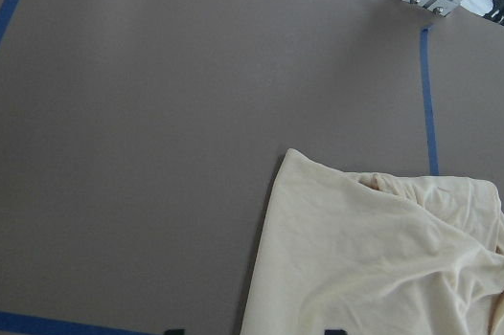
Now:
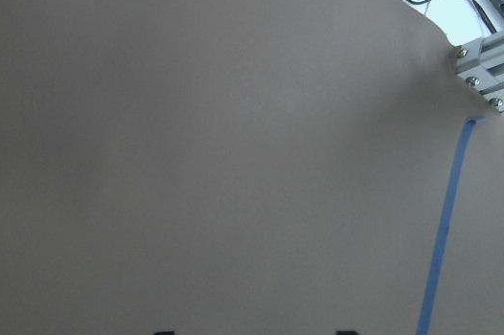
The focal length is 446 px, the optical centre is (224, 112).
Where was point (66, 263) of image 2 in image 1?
[187, 203]
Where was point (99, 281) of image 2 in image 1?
[211, 208]
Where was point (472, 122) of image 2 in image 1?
[425, 30]
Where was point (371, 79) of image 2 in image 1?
[340, 25]
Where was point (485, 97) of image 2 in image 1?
[428, 9]
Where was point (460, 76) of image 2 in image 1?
[404, 0]
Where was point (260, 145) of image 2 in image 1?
[279, 95]
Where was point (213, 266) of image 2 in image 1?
[278, 180]
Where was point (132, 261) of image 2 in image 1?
[226, 191]
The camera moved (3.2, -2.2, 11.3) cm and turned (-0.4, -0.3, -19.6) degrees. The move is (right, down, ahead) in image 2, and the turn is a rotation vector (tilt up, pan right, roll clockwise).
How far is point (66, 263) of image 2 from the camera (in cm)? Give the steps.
Match in image 1: (187, 203)
Lens distortion: small
With the camera's turn undone = (187, 203) rotated by (0.4, 0.3, 19.6) degrees = (162, 183)
Parallax in x = 162 − 66 = 96 px
Pixels from centre = 162 − 224 = -62 px
Depth = (focal length × move right − pixels from centre × move ahead) / parallax = (446 × 3.2 − (-62) × 11.3) / 96 = (1427.2 − (-700.6)) / 96 = 2127.8 / 96 = 22.2 cm
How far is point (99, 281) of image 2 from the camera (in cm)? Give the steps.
Match in image 1: (211, 208)
Lens distortion: small
With the camera's turn undone = (211, 208) rotated by (0.4, 0.3, 19.6) degrees = (182, 195)
Parallax in y = 195 − 281 = -86 px
Pixels from centre = 195 − 112 = 83 px
Depth = (focal length × move down − pixels from centre × move ahead) / parallax = (446 × (-2.2) − 83 × 11.3) / (-86) = (-981.2 − 937.9) / (-86) = -1919.1 / (-86) = 22.3 cm
